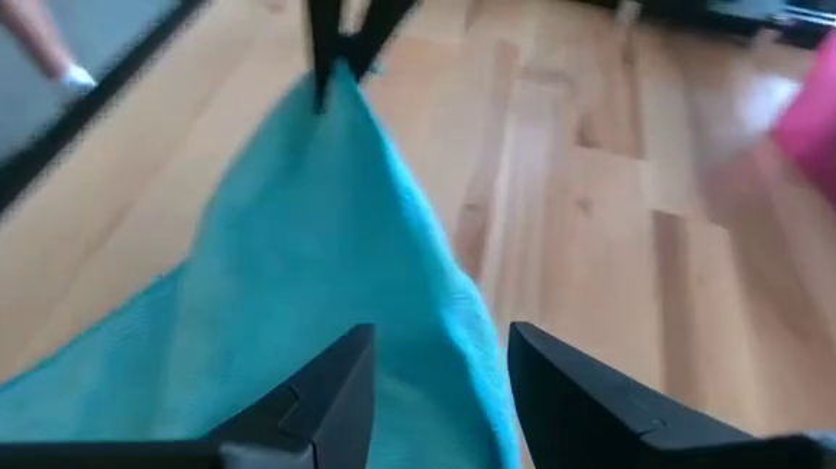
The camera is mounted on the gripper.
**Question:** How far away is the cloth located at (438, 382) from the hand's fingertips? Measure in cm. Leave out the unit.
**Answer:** 7.5

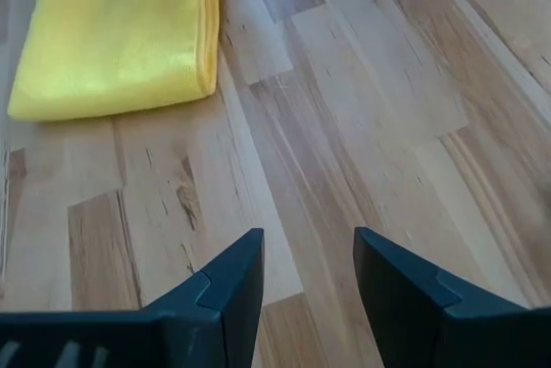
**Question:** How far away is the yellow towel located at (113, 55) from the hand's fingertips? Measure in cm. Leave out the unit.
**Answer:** 20.8

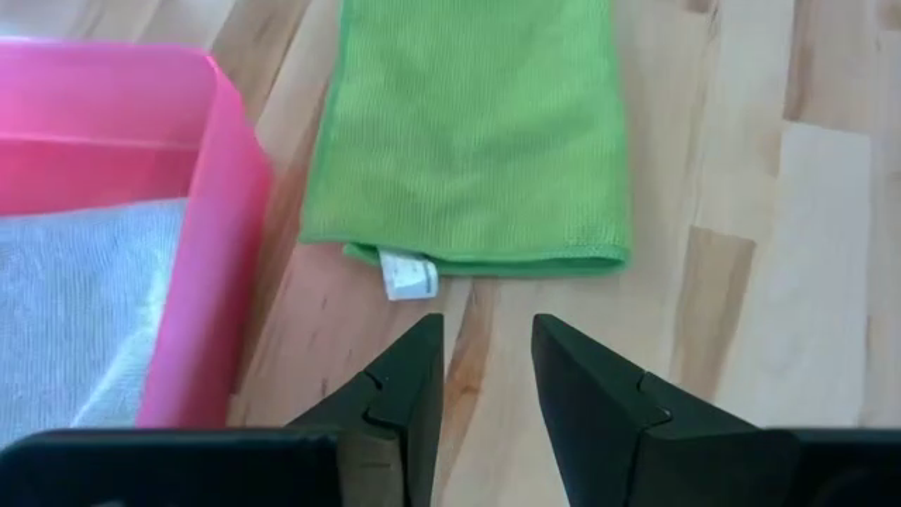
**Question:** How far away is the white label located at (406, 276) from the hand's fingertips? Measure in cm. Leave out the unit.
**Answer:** 10.3

